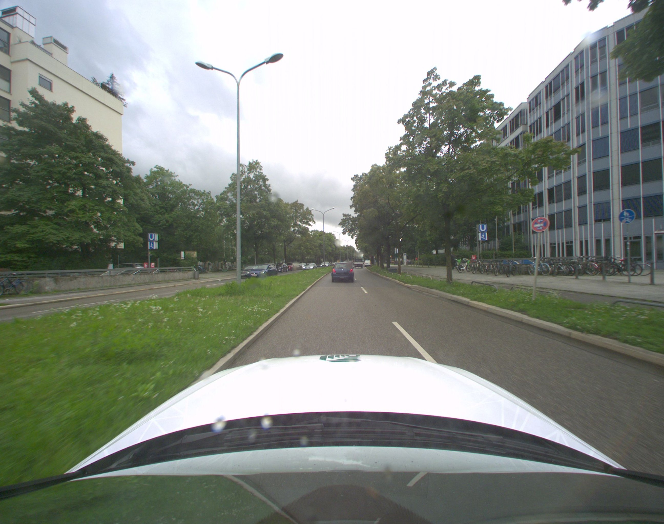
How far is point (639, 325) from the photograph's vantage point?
4.55 meters

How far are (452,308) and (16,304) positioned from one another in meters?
18.2

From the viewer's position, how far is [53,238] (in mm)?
18233

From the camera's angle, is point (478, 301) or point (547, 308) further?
point (478, 301)

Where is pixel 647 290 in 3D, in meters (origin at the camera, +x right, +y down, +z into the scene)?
(10.67, 1.02, 8.51)

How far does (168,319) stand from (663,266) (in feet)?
116

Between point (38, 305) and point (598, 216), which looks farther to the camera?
point (598, 216)

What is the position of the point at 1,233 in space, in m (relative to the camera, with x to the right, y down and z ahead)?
(-24.96, -1.96, 18.50)

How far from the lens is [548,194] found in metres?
30.4

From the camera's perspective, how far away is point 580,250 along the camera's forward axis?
26.1 metres

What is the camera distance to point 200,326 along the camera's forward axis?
5.10m

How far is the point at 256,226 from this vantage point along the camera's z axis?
4163 centimetres

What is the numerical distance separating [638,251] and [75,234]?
158 ft

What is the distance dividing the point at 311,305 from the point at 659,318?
8227mm

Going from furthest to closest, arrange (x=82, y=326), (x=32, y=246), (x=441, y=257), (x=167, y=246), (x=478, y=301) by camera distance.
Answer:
(x=441, y=257), (x=167, y=246), (x=32, y=246), (x=478, y=301), (x=82, y=326)

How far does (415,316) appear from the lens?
6964 mm

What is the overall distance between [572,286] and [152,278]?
26.2m

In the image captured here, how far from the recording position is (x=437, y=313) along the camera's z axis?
7.27 metres

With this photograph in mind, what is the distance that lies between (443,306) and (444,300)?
2088 millimetres

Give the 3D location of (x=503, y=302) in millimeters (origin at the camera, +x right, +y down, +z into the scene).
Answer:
(5073, 1257, 7546)

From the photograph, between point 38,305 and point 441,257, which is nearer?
point 38,305

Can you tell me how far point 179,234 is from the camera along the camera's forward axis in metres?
38.0

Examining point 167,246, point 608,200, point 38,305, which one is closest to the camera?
point 38,305
